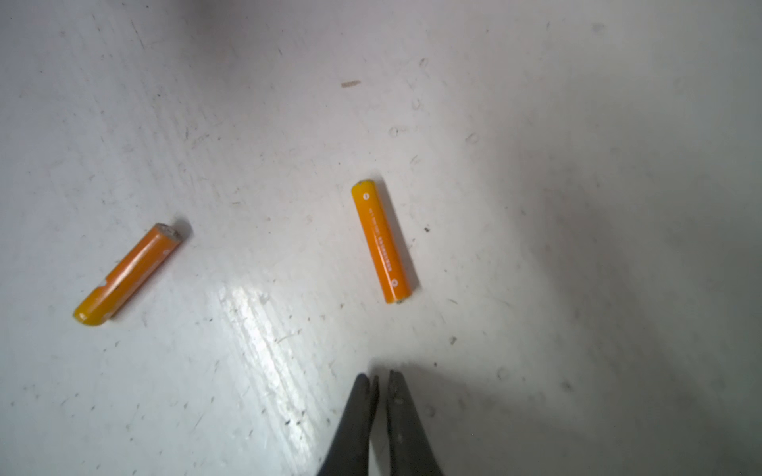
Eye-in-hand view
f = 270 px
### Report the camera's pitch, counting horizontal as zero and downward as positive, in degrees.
82

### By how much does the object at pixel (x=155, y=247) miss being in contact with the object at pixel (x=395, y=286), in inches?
2.8

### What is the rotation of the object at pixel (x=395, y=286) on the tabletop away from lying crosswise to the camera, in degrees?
71

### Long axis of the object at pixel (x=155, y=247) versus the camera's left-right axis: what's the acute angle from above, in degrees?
48

